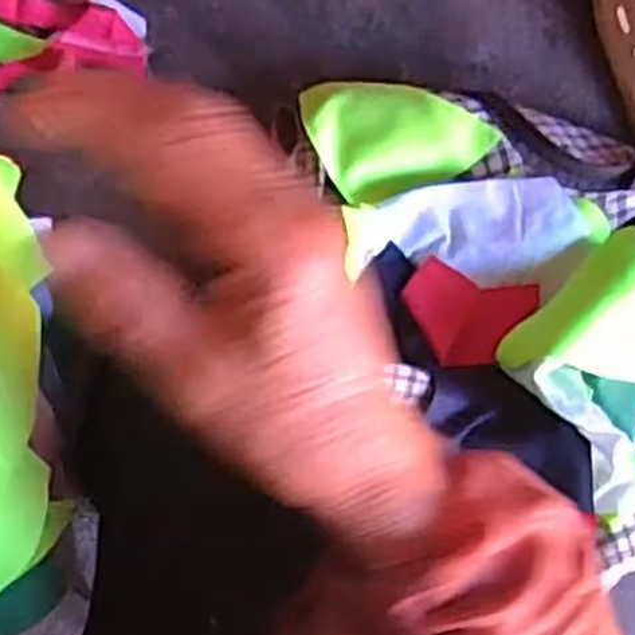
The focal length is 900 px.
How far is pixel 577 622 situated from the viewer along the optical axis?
0.284 m

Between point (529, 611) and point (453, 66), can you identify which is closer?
point (529, 611)

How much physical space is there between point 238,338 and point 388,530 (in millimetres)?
73

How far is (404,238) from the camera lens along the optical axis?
790mm

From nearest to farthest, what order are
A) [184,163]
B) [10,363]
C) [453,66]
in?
[184,163], [10,363], [453,66]

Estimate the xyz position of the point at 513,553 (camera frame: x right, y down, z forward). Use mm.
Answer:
(61, 73, 272)

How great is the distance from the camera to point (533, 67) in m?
0.898

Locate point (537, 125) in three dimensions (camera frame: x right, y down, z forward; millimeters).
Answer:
(188, -160, 796)

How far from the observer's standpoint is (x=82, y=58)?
80.8 cm

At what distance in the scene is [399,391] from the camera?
71.9cm

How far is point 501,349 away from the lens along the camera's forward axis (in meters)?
0.766

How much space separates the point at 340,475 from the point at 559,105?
733mm

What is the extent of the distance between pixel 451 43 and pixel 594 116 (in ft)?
0.504

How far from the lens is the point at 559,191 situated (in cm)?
77.7

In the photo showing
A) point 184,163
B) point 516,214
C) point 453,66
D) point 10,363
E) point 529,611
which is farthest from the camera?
point 453,66

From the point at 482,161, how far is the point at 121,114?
0.595m

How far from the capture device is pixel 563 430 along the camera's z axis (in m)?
0.737

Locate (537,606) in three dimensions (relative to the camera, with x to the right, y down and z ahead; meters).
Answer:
(0.068, 0.089, 0.269)

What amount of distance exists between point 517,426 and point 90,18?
510mm

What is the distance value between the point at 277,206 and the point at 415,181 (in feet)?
1.857

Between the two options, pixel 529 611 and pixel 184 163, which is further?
pixel 529 611

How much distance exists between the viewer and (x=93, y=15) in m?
0.819
